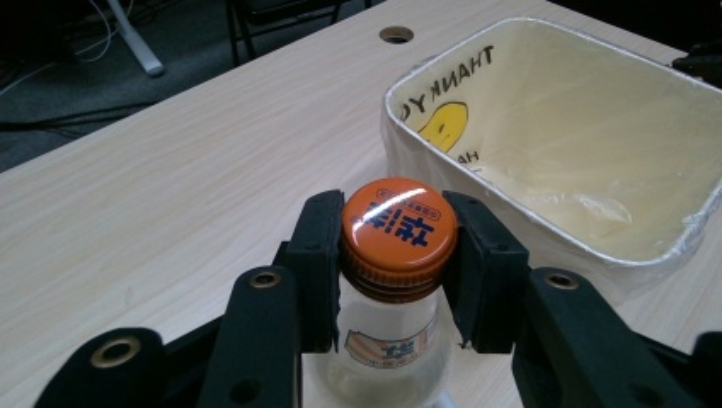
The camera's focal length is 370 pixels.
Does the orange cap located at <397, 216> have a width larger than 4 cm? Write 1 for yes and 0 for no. 0
